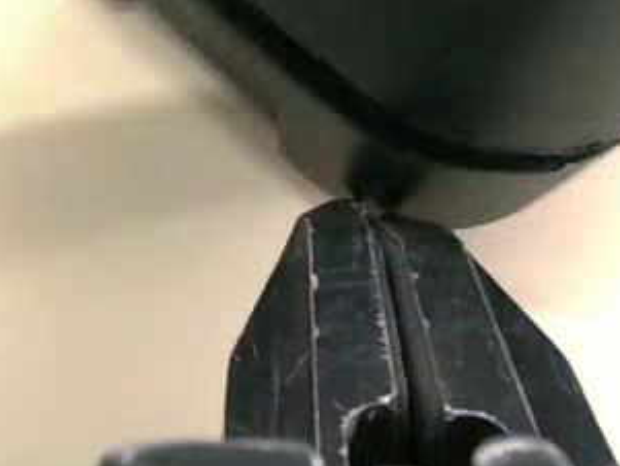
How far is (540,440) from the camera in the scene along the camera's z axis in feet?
0.203

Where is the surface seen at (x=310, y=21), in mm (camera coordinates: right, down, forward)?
(0, -21, 80)

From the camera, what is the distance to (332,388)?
2.52 inches

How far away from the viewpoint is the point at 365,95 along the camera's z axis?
0.081m

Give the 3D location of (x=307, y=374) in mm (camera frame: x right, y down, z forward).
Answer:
(0, 11, 66)

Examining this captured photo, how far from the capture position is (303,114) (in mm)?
92

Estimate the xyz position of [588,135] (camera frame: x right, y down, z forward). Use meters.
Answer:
(0.028, -0.010, 0.082)

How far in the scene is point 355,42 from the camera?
0.077 metres

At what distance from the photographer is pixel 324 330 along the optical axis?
0.070 meters

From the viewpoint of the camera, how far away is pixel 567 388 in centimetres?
6.7

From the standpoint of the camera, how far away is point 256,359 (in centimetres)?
7.1

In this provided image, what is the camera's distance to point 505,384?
0.217 feet
